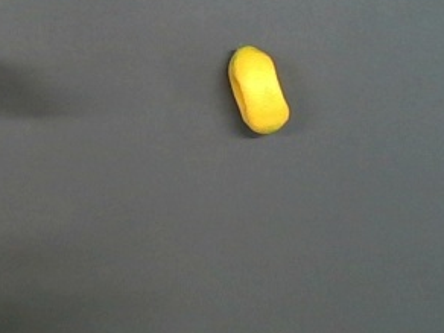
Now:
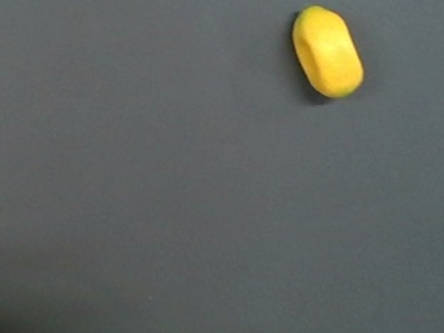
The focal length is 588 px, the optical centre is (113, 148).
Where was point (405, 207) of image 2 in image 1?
[328, 240]
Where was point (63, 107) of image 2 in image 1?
[10, 123]
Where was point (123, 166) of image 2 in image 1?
[64, 183]
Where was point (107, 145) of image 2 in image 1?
[49, 162]
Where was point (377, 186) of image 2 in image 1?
[303, 218]
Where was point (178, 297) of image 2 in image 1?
[109, 310]
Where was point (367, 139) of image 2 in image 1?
[294, 173]
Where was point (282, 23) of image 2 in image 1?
[219, 59]
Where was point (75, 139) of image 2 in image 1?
[19, 154]
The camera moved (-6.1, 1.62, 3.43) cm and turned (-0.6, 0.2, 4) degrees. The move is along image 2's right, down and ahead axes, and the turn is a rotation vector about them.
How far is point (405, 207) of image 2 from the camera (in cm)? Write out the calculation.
In image 1: (328, 240)
Lens distortion: small
Without the rotation = (328, 240) rotated by (0.6, -0.2, -4) degrees = (331, 218)
Parallax in x = 331 - 405 = -74 px
Pixels from centre = 331 - 113 = 218 px
Depth = (focal length * move right - pixels from centre * move ahead) / parallax = (588 * (-6.1) - 218 * 3.43) / (-74) = (-3586.8 - 747.74) / (-74) = -4334.54 / (-74) = 58.6 cm
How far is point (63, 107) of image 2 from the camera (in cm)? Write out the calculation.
In image 1: (10, 123)
Lens distortion: small
Without the rotation = (10, 123) rotated by (0.6, -0.2, -4) degrees = (6, 124)
Parallax in x = 6 - 63 = -57 px
Pixels from centre = 6 - 113 = -107 px
Depth = (focal length * move right - pixels from centre * move ahead) / parallax = (588 * (-6.1) - (-107) * 3.43) / (-57) = (-3586.8 - (-367.01)) / (-57) = -3219.79 / (-57) = 56.5 cm
